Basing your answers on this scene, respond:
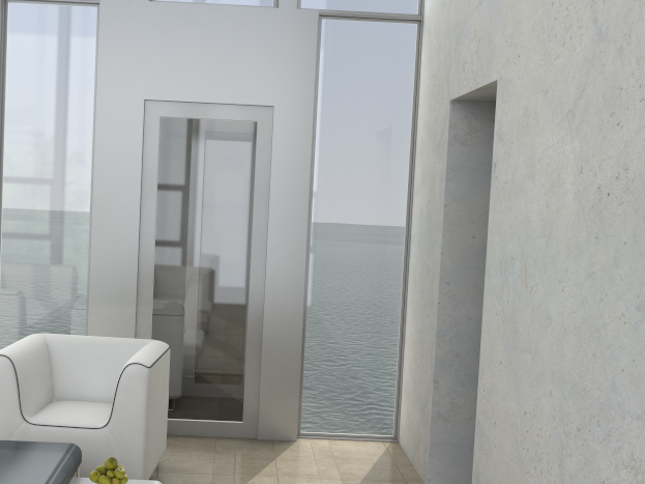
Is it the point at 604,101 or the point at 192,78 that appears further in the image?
the point at 192,78

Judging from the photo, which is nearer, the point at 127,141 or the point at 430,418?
the point at 430,418

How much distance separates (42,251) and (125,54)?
4.41 feet

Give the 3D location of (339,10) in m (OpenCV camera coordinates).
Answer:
(0.10, -1.45, 5.81)

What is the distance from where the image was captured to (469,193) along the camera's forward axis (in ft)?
16.4

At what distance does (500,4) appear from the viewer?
13.4ft

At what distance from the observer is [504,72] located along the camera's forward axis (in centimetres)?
397

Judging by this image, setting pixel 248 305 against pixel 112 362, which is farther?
pixel 248 305

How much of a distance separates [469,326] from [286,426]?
146 centimetres

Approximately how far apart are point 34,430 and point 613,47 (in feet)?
10.5

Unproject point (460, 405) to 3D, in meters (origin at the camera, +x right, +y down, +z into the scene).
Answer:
(0.75, 0.89, 5.06)

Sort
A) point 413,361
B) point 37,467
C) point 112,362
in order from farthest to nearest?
point 413,361 → point 112,362 → point 37,467

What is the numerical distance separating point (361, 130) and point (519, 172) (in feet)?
7.46

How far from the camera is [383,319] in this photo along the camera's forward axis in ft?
19.5

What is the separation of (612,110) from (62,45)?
3882mm

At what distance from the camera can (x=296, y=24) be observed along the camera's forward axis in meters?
5.69

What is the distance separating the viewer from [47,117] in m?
5.69

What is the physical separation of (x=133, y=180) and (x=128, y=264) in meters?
0.52

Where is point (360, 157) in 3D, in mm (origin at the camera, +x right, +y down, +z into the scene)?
(241, -540, 5876)

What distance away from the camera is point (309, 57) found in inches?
225

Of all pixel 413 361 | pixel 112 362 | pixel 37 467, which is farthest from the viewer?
pixel 413 361

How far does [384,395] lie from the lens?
5971mm

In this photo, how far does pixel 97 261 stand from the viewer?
565cm
